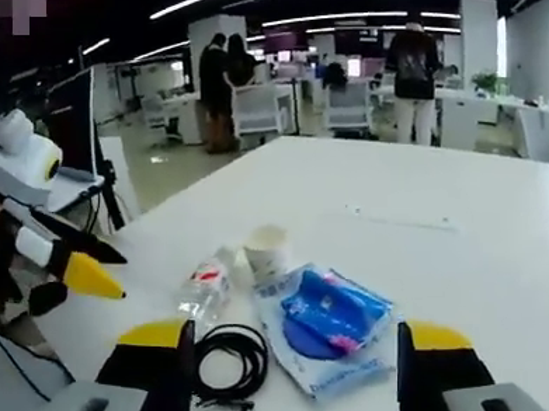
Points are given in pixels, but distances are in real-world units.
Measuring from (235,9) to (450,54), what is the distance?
4.520 meters

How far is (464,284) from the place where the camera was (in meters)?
0.392

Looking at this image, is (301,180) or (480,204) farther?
(301,180)

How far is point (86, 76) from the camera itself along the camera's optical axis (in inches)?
19.78

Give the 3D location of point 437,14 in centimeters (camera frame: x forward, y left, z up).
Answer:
(431.0, -318.1, 378.3)

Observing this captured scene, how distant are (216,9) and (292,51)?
9.690ft

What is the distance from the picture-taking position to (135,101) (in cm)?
519.8

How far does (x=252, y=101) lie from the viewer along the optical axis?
3.016 meters

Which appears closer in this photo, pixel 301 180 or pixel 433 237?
pixel 433 237

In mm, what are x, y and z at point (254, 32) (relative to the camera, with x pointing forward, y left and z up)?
(5537, 464, 3662)

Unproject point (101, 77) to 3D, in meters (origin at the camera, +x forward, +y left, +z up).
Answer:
(4.723, 3.444, 2.460)

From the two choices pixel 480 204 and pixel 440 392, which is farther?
pixel 480 204

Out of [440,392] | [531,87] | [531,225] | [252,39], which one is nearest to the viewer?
[440,392]

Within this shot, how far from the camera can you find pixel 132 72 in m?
5.043

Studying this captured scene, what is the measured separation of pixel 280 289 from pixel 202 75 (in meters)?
3.613

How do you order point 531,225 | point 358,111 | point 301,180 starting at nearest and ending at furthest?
point 531,225 → point 301,180 → point 358,111

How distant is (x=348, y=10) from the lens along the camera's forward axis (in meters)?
4.864

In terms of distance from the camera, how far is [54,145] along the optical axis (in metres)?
0.219

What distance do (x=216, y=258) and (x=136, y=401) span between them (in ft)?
1.428

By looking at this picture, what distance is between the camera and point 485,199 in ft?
2.027

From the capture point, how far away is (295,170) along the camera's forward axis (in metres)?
0.924

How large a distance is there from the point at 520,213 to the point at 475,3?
18.138 ft

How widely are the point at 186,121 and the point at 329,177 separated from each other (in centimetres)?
404.9
